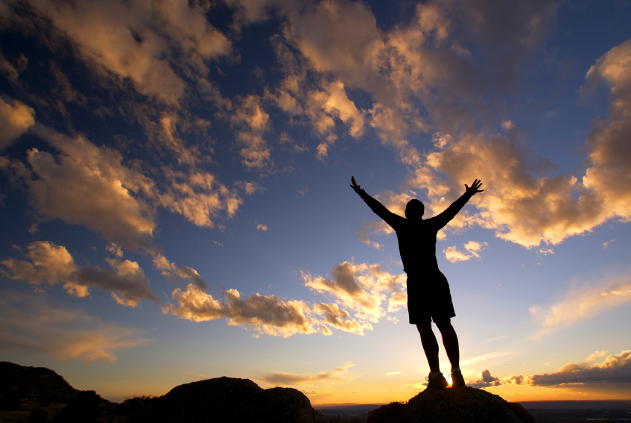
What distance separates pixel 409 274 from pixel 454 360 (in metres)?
1.67

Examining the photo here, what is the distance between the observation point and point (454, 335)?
15.8 feet

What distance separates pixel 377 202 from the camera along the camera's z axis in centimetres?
599

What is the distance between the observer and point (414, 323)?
5.08 metres

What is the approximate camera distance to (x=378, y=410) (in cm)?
587

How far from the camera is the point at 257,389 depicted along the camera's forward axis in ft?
23.5

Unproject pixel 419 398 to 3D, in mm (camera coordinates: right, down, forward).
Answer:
(1927, 3466, 4965)

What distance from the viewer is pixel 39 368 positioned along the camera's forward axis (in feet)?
72.1

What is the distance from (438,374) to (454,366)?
0.32 meters

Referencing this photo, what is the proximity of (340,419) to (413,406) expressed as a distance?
264 inches

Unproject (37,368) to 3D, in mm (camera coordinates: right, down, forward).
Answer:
(-22834, 12855, 21922)

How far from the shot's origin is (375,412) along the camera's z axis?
232 inches

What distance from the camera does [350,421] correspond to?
941 cm

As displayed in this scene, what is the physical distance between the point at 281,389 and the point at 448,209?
247 inches

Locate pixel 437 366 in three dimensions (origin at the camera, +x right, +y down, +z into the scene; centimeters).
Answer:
(226, 287, 494)

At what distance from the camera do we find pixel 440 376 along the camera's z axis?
4.96m
